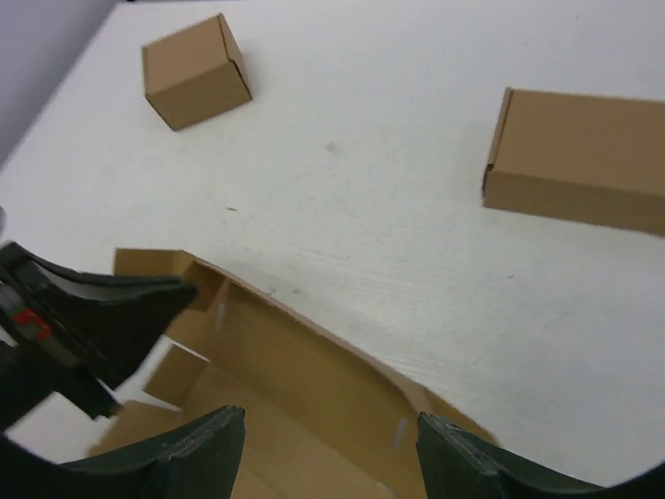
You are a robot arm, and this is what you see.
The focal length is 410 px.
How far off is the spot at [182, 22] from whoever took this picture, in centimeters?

61

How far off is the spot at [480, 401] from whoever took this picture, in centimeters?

30

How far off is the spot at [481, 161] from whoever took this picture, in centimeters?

38

